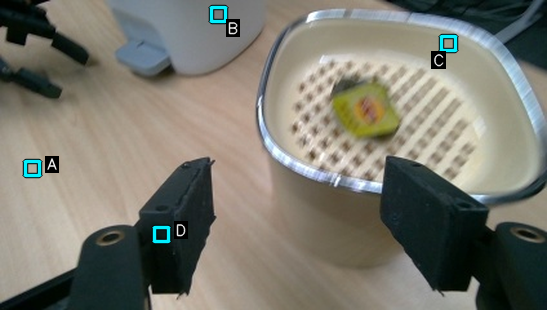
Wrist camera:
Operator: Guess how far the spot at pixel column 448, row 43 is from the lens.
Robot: about 7.3 in
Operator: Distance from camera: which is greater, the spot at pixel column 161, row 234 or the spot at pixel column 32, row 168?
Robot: the spot at pixel column 32, row 168
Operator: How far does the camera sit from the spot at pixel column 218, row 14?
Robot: about 12.3 in
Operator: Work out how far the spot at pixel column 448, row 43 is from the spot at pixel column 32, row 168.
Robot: about 15.1 in
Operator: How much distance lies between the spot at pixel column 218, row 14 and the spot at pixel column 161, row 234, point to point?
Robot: about 12.0 in
